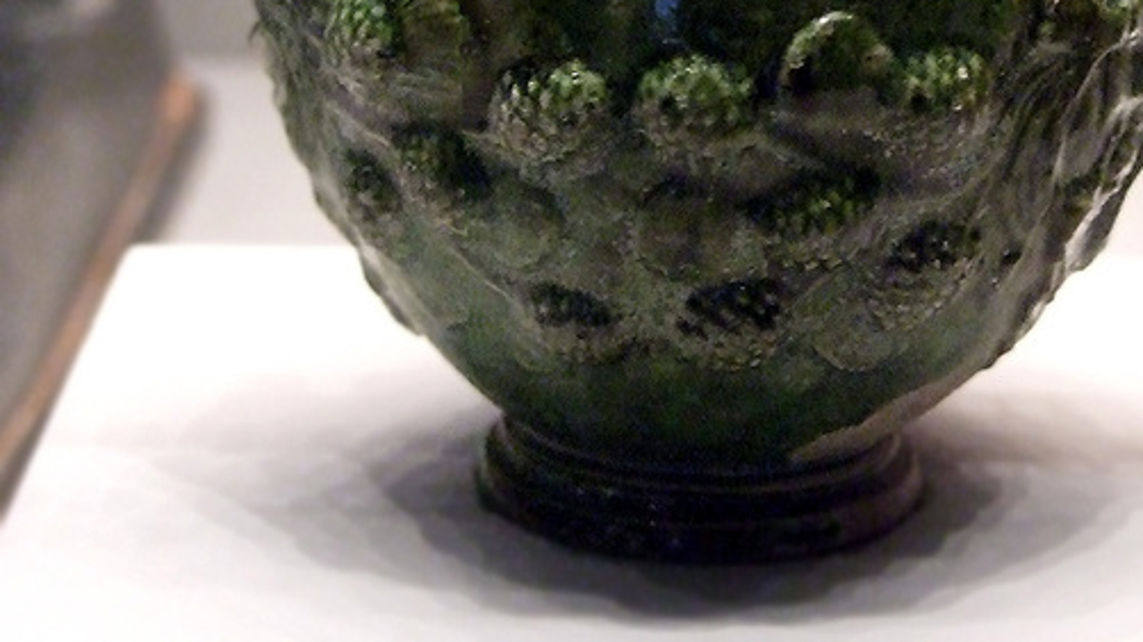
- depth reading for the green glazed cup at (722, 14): 14 inches
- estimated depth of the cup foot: 16 inches
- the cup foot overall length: 2 inches
